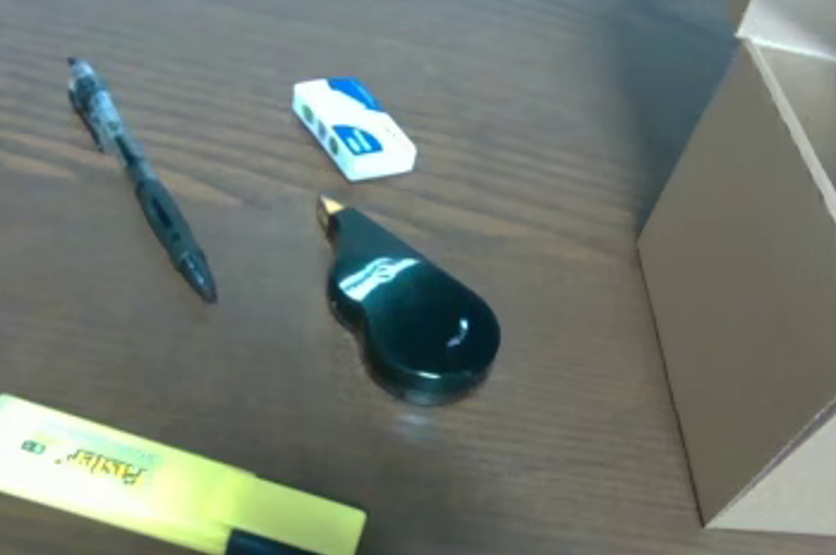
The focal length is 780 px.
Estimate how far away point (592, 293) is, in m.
0.31
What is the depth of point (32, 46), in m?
0.33
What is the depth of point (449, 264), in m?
0.30
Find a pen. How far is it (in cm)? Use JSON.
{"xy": [85, 92], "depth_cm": 30.9}
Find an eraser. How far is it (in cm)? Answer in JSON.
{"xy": [362, 139], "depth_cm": 31.5}
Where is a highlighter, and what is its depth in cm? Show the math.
Pixel: (53, 458)
Opposite edges: (134, 530), (161, 445)
Size in the image = √((161 − 134)² + (530 − 445)²) = 89 px
True size ≈ 2.3 cm
Depth = focal length × true size ÷ size in the image = 780 × 2.3 ÷ 89 = 20.2 cm
